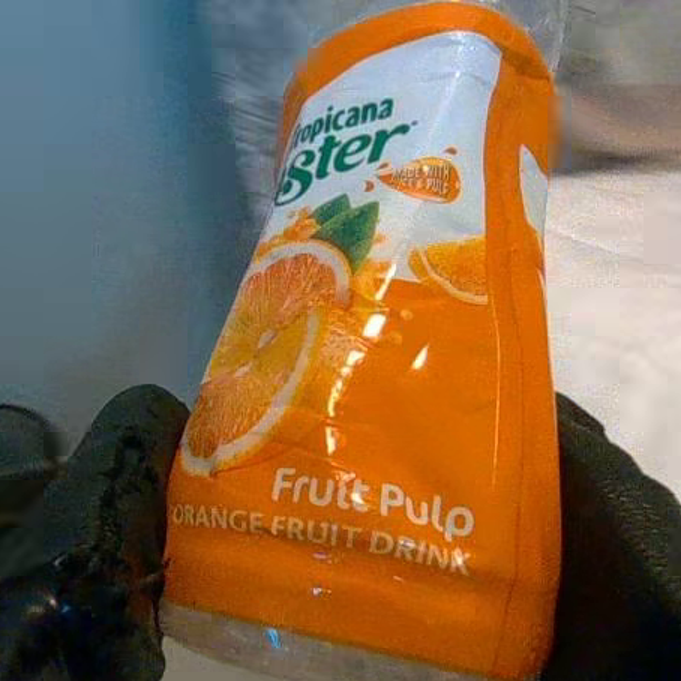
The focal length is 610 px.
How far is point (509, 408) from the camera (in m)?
0.069
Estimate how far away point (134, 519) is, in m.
0.068
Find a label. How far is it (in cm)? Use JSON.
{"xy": [365, 491], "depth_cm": 6.4}
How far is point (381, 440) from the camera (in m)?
0.066
